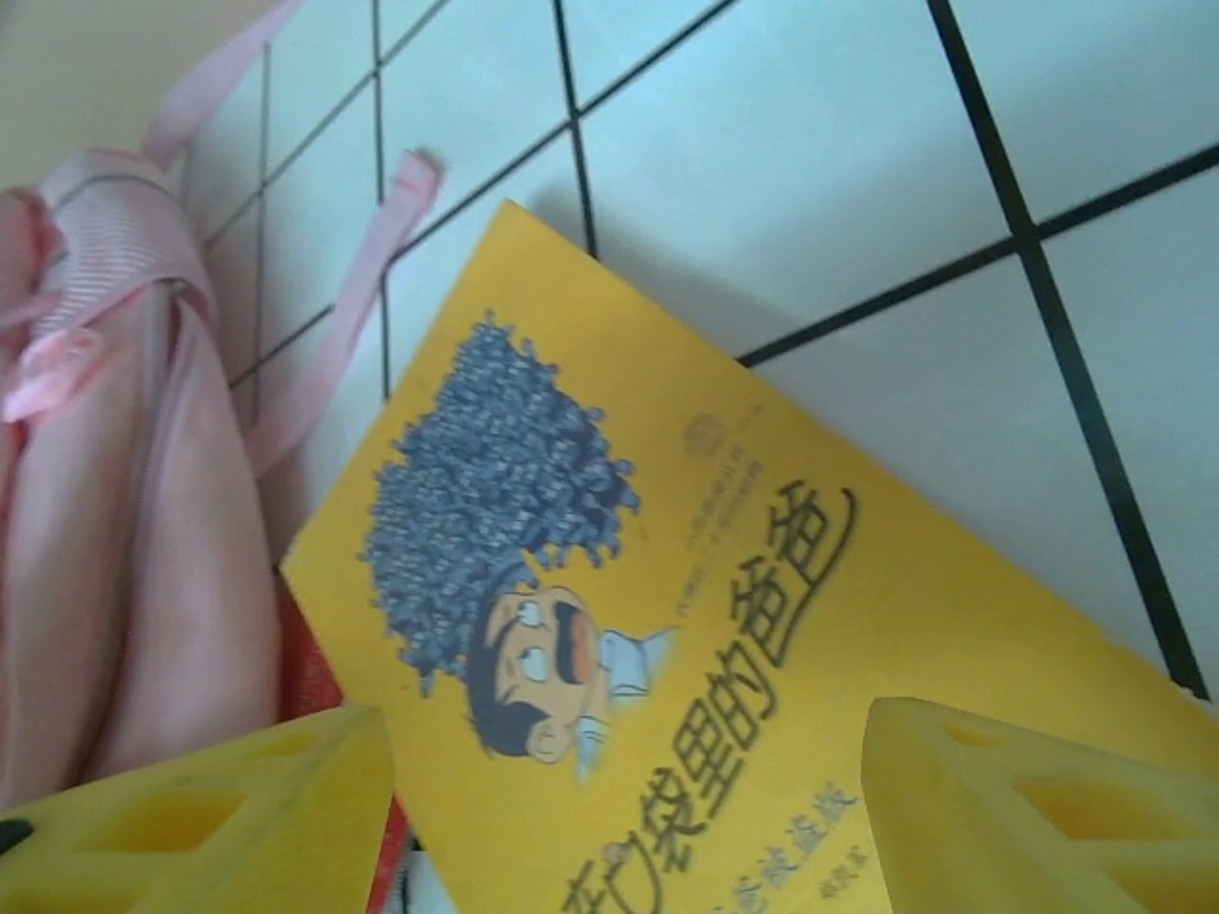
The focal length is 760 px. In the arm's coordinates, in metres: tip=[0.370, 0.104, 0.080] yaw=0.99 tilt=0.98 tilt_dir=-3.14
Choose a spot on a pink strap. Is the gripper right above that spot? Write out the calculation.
Pink strap: at (290, 417)
Where the gripper would land: (816, 727)
Offset right in the picture ≈ -0.225 m
Offset up in the picture ≈ 0.118 m
Picture right, in the arm's axes = (cos(yaw), sin(yaw)) = (cos(0.99), sin(0.99)) = (0.549, 0.836)
Picture up, in the arm's axes = (-sin(yaw), cos(yaw)) = (-0.836, 0.549)
Move = offset right × picture right + offset up × picture up = -0.225 × (0.549, 0.836) + 0.118 × (-0.836, 0.549) = (-0.222, -0.123) m
Goal = tip + move = (0.370, 0.104) + (-0.222, -0.123) = (0.148, -0.019) m
Length of the move = √((-0.222)² + (-0.123)²) = 0.254 m
Lined up (within 0.02 m)? 0.254 ≥ 0.02, so no
